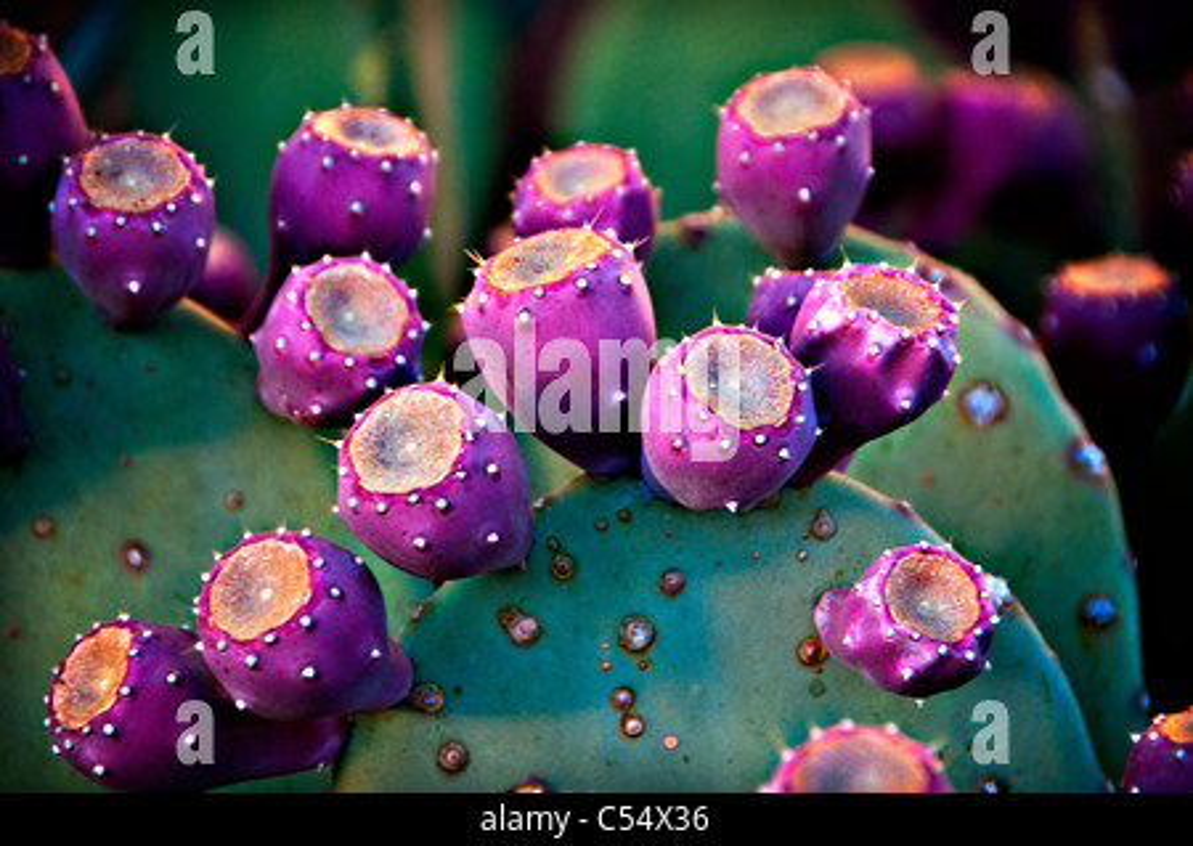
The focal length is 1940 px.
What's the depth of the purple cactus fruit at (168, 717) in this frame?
Depth: 40.7 cm.

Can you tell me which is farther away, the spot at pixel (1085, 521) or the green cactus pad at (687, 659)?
The spot at pixel (1085, 521) is further away.

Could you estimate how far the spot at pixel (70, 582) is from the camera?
About 47.3 cm.

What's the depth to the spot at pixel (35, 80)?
About 47.7 cm.

